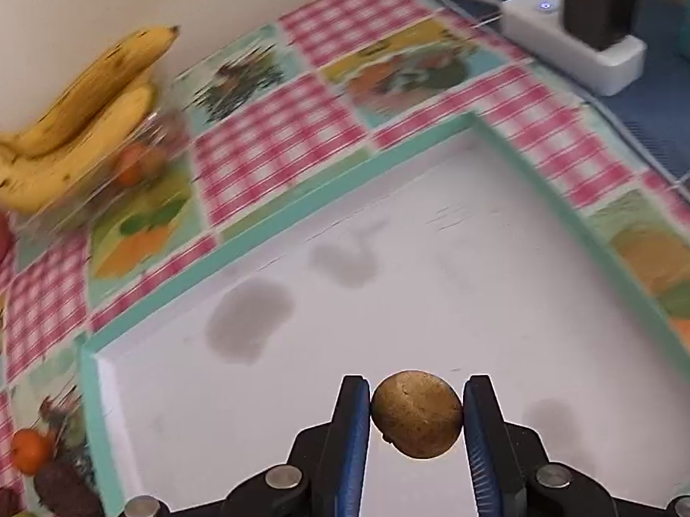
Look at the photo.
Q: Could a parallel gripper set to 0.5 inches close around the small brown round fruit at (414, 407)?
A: no
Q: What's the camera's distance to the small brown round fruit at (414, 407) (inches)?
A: 4.5 inches
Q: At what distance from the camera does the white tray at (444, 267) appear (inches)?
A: 9.7 inches
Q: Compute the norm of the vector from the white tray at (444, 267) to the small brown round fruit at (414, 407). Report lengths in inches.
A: 5.5 inches
